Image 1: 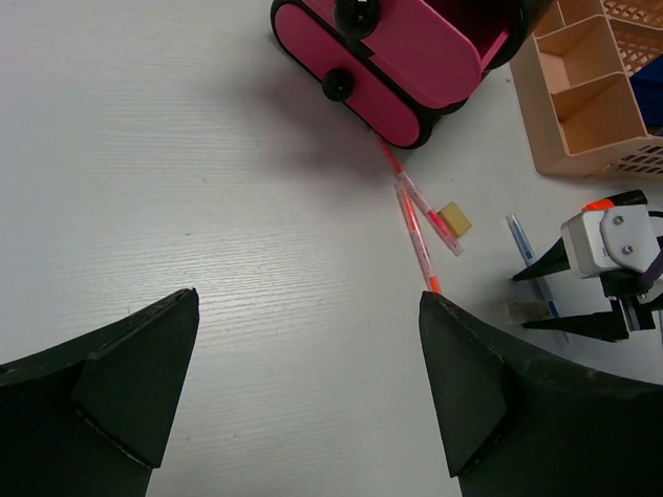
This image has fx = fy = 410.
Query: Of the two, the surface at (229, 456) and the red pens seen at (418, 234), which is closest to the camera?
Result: surface at (229, 456)
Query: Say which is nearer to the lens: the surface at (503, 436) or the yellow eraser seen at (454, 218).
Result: surface at (503, 436)
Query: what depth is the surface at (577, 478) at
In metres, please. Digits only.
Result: 0.062
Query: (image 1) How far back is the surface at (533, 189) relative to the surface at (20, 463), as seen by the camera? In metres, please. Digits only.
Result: 0.419
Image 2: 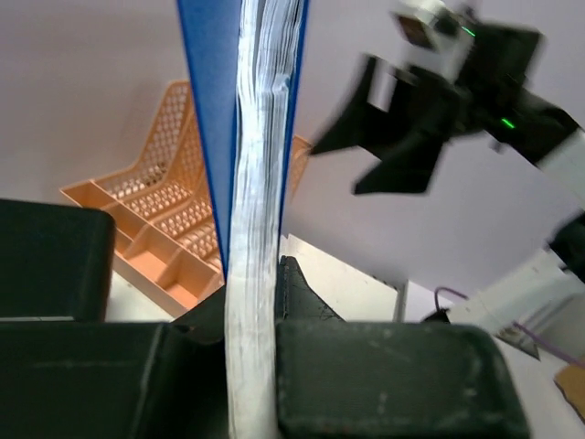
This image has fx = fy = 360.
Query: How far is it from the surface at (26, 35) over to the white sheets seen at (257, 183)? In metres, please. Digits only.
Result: 0.634
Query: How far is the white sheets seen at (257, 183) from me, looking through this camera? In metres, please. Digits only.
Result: 0.079
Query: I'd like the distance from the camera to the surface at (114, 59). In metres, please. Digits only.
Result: 0.689
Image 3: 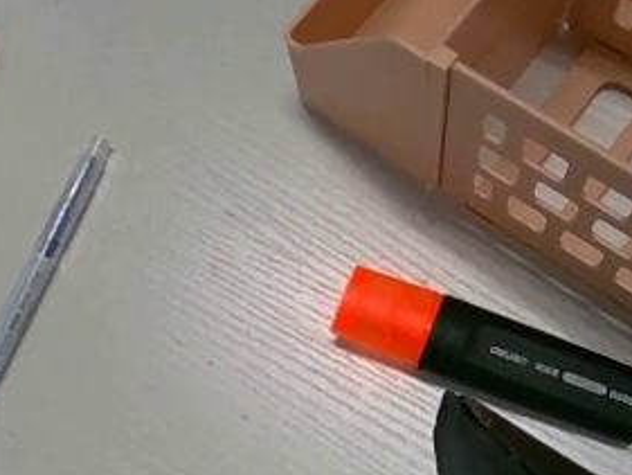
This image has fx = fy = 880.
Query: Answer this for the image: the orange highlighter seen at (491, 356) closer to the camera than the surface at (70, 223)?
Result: yep
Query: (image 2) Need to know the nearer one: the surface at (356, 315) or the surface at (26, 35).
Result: surface at (26, 35)
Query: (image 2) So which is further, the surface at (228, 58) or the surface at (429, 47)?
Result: surface at (429, 47)
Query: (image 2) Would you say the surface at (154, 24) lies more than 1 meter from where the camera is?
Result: nope
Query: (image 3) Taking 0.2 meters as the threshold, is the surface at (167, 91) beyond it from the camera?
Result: yep
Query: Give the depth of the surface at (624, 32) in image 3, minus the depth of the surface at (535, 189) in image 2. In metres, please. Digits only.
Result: -0.416
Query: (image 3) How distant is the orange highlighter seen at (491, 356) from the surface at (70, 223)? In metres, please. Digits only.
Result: 0.166
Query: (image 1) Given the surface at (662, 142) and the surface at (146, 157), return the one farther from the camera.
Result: surface at (662, 142)
